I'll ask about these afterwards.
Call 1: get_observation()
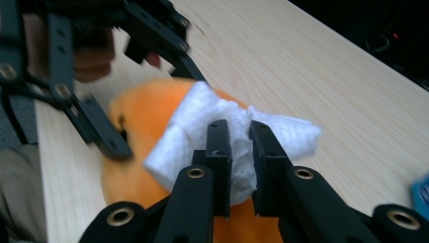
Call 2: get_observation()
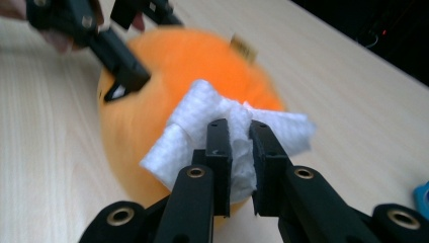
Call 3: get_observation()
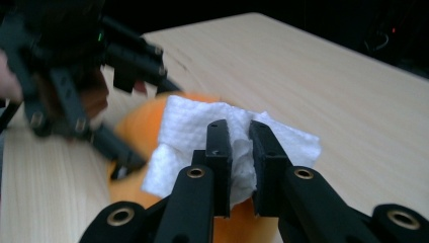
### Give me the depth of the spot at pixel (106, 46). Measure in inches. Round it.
7 inches

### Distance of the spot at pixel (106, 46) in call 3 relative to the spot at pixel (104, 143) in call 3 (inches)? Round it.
3 inches

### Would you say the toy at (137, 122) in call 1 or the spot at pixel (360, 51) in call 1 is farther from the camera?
The spot at pixel (360, 51) in call 1

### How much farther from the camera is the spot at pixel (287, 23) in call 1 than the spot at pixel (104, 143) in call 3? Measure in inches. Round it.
15 inches

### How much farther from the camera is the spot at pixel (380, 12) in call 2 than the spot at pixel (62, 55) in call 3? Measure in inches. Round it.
51 inches

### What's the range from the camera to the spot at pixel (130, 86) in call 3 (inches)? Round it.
8 inches

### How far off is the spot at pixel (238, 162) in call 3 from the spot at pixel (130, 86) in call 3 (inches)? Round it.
6 inches

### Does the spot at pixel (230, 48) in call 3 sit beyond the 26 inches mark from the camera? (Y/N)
N

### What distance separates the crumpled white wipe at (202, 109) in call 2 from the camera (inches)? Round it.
4 inches

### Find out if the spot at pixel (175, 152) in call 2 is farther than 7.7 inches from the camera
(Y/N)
N

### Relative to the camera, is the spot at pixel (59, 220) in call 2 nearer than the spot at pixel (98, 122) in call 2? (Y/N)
Y

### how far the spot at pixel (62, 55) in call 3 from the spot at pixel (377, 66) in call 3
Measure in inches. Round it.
20 inches

